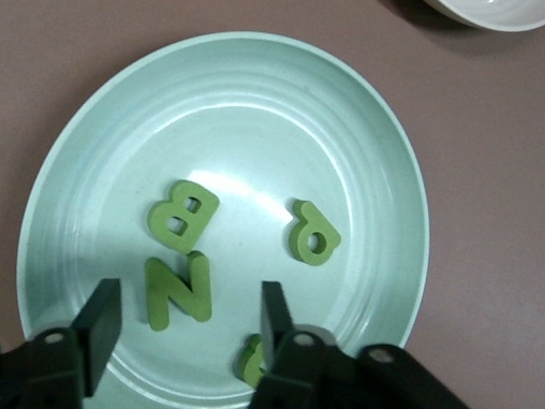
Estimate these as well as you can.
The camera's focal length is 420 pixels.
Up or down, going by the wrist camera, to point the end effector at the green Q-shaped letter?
up

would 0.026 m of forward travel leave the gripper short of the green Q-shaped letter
Yes.

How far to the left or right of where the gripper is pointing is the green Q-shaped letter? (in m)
0.060 right

